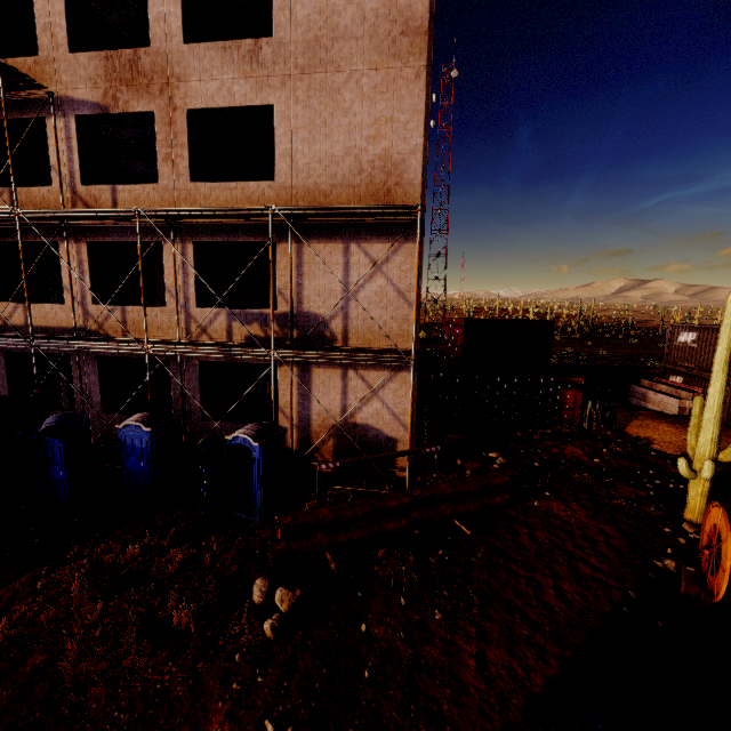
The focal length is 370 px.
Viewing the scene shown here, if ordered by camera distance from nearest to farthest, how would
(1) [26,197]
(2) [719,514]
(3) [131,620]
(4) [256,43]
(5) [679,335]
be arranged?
1. (3) [131,620]
2. (2) [719,514]
3. (4) [256,43]
4. (1) [26,197]
5. (5) [679,335]

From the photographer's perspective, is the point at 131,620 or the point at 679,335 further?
the point at 679,335

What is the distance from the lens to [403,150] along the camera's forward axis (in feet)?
35.4

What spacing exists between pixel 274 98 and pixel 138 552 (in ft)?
42.3

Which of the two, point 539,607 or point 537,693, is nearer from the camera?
point 537,693

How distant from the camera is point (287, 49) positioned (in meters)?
10.8

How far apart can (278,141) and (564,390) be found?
16100 mm

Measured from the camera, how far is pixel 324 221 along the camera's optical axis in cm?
1120

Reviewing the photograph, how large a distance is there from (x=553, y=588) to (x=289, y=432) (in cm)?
862

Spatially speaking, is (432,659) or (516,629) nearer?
(432,659)

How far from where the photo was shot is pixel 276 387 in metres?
20.9

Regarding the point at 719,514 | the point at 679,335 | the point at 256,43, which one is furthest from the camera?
the point at 679,335

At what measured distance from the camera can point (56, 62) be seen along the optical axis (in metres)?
11.9

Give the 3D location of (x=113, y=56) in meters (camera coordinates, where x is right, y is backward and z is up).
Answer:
(-7.99, -11.60, 9.81)

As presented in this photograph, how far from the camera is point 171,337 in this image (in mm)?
12797

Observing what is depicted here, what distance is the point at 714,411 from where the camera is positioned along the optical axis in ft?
31.5

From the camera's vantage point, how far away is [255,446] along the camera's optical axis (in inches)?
368

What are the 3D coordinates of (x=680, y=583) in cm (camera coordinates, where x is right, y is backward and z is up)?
(642, -746, -444)

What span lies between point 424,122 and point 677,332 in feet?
66.4

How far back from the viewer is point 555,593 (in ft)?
24.6

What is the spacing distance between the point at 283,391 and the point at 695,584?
11.1 m

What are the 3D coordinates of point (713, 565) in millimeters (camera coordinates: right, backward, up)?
(6929, -7281, -3993)

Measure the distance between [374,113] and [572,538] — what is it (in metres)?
13.0
